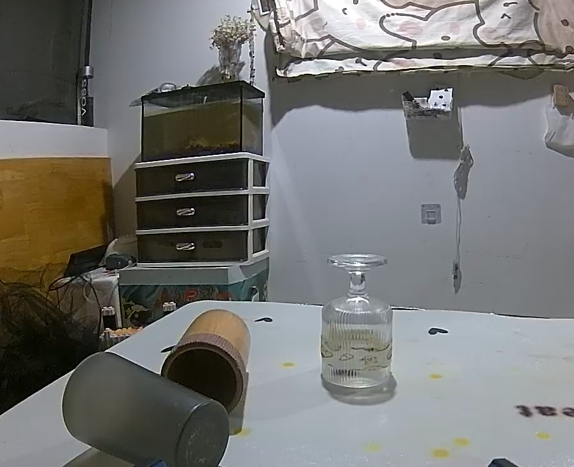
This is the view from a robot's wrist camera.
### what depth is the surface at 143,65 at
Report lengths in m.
1.448 meters

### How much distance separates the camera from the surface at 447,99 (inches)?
47.2 inches

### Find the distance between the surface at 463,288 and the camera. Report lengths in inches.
49.5 inches

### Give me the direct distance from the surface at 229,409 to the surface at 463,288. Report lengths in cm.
103.4 centimeters

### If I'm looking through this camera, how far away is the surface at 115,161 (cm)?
149.9 centimeters

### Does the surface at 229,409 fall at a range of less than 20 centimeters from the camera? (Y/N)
N

